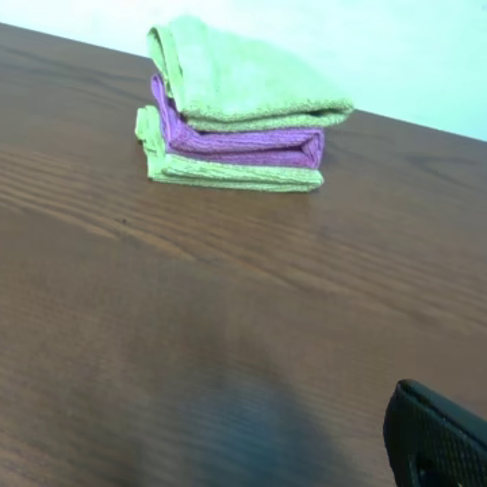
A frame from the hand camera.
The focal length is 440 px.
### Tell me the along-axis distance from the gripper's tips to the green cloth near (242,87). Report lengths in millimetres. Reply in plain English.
Projected onto the approach axis, the distance from the fingertips to the green cloth near (242,87) comes to 301 mm.

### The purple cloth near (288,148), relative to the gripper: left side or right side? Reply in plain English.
To grasp the purple cloth near (288,148), the jaws have to slide right.

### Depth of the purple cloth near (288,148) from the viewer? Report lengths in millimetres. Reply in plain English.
The picture puts the purple cloth near (288,148) at a depth of 379 mm.

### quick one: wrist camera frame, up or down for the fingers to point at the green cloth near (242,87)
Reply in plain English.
For the jaws to point directly at the green cloth near (242,87), the camera frame direction is up.

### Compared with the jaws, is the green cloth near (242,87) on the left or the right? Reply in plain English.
To bring the tool in line with the green cloth near (242,87), nudge it right.

